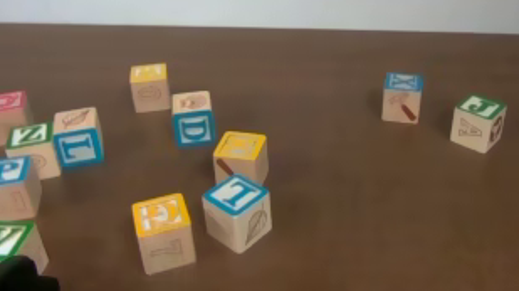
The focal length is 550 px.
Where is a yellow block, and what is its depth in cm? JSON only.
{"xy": [162, 216], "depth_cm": 32.1}
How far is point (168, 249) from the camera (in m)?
0.32
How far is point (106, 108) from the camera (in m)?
0.49
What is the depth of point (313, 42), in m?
0.61
